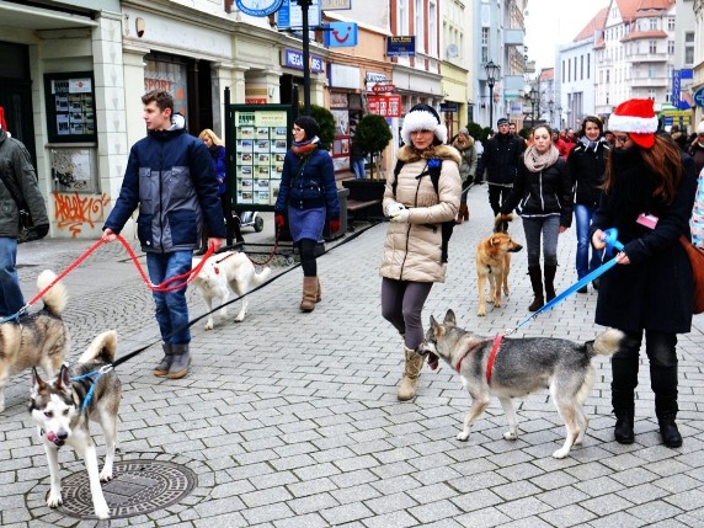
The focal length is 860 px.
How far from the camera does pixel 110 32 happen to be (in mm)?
14222

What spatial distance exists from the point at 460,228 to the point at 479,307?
8035 millimetres

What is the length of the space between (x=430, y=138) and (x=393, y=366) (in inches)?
75.0

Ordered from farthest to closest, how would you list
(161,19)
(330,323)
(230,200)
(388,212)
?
(161,19)
(230,200)
(330,323)
(388,212)

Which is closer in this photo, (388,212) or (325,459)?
(325,459)

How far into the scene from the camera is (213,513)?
13.5ft

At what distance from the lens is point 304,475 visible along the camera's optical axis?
4.53 m

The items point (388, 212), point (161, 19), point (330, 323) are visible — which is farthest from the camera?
point (161, 19)

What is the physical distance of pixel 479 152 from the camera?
3112 cm

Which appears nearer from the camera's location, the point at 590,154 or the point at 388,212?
the point at 388,212

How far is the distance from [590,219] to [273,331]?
3.80 metres

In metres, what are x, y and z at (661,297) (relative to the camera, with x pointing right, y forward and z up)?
(1.70, 4.67, -0.18)

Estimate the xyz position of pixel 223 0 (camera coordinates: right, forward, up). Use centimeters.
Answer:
(-274, 1828, 562)

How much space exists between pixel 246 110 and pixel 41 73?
403cm

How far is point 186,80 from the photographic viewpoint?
58.8 ft

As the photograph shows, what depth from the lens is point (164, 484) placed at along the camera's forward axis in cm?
445

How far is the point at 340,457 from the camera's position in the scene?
188 inches

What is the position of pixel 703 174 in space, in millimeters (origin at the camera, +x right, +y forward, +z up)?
(2943, 7118, 753)

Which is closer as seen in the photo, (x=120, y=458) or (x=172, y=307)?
(x=120, y=458)

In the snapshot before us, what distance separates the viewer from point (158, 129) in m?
6.22

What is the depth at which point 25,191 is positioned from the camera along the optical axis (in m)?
6.83

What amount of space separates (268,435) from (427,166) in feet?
6.80

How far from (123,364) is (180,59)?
38.5ft
